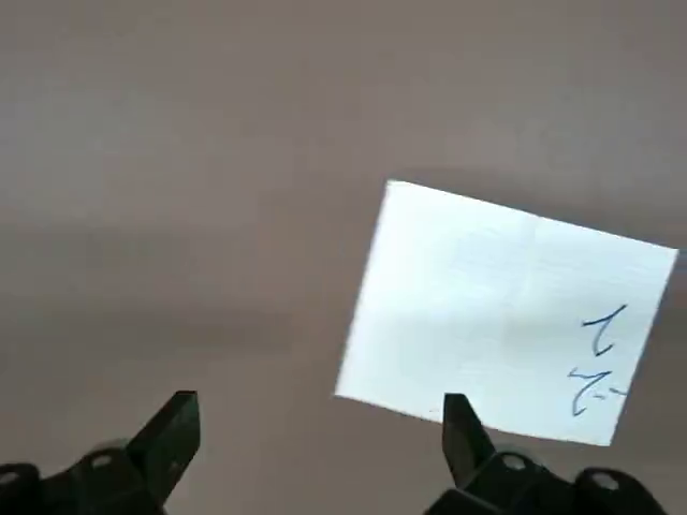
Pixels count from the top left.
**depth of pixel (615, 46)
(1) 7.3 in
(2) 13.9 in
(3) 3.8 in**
(2)

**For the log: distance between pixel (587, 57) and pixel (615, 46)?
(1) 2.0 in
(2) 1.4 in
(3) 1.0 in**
(3)

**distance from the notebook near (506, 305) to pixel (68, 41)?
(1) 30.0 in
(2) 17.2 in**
(2)

